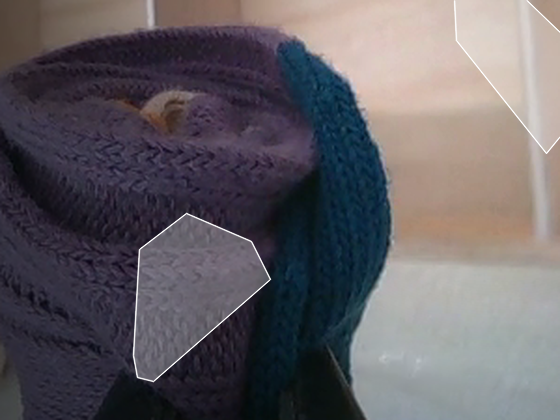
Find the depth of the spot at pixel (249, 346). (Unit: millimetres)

Depth: 82 mm.

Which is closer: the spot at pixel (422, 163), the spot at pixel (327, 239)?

It looks like the spot at pixel (327, 239) is nearer.

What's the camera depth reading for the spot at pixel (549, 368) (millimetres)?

Approximately 218 mm.

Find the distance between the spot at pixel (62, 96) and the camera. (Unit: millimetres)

I'd estimate 89 mm.

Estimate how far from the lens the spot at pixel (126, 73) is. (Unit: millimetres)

Around 91 mm.

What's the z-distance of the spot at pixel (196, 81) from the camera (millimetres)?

91 mm.

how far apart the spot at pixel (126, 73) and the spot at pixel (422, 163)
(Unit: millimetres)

Around 150 mm, point to point.

